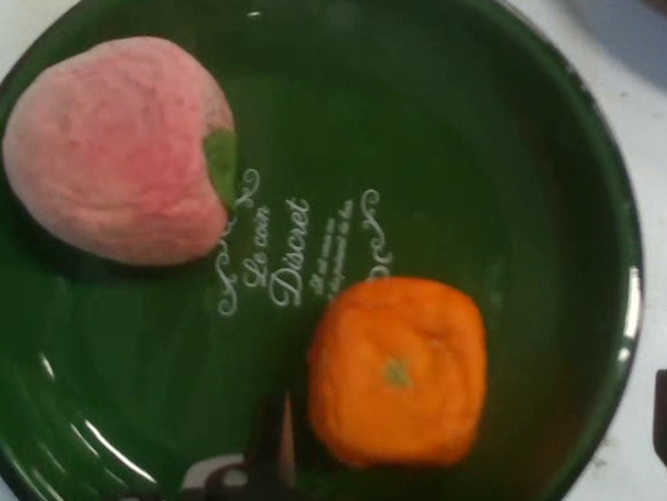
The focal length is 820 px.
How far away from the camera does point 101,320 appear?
0.941ft

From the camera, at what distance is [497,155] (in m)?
0.29

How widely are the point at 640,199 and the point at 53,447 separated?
0.22 meters

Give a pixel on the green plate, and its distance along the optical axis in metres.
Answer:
(507, 143), 0.290 metres

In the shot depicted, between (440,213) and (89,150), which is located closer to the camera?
(89,150)

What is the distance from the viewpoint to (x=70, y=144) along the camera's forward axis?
0.24 metres

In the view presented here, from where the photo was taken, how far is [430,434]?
0.772 ft

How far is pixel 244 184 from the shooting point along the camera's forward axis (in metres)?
0.30

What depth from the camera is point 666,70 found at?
309 mm

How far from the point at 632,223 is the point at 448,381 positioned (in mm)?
82

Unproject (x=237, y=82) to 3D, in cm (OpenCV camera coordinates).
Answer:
(-3.5, -6.2, 30.2)

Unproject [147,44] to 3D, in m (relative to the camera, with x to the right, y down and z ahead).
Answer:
(-0.056, -0.062, 0.248)

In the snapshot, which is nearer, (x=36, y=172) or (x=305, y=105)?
(x=36, y=172)

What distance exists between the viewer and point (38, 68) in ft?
0.90

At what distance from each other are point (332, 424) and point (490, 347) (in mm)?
72

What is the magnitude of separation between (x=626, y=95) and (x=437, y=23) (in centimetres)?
7.7

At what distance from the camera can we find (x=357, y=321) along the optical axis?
0.24 meters

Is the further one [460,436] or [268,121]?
[268,121]
